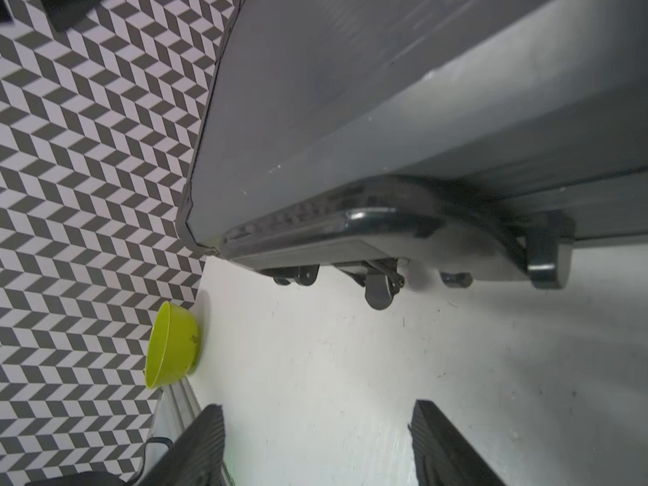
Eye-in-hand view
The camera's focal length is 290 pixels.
If the gripper were to line up with the grey case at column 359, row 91, would it shift left or right?
right
How far left or right of the fingertips is the yellow bowl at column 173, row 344? Measure in centimetres. Round it.
16 cm left
Would the yellow bowl remain out ahead of the end effector after it moves 50 cm forward?
no
